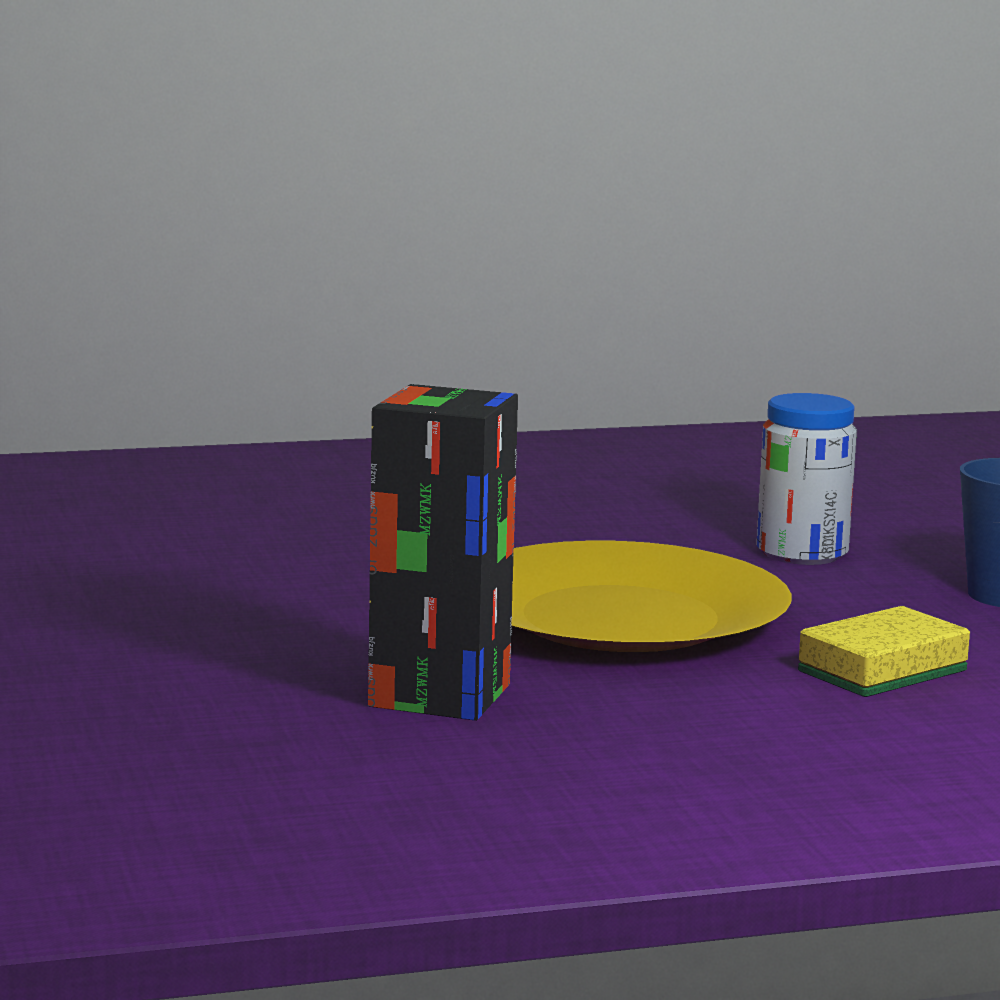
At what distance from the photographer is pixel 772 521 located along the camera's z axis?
1.86 metres

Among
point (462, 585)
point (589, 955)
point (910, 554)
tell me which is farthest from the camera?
point (589, 955)

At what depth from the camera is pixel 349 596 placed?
5.750ft

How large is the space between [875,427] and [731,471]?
237mm

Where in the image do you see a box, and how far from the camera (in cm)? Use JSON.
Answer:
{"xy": [441, 550], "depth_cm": 149.1}

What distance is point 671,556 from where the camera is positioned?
5.926 ft

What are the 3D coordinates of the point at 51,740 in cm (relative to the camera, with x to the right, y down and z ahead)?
(-26.9, 14.5, 146.2)

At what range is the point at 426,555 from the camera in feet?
4.90

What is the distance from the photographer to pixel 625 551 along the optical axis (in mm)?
1815

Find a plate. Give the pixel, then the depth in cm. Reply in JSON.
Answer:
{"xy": [639, 595], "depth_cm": 176.0}

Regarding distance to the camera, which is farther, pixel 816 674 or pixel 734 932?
pixel 816 674

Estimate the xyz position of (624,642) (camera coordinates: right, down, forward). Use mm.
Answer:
(82, 94, 1600)

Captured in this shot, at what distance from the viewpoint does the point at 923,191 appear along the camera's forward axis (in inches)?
90.69

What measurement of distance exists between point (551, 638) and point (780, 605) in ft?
0.54

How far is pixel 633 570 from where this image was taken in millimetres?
1798

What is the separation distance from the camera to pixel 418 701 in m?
1.52

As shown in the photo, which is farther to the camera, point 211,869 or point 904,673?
point 904,673

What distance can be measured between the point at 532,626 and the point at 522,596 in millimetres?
67

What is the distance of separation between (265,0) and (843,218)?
58.5cm
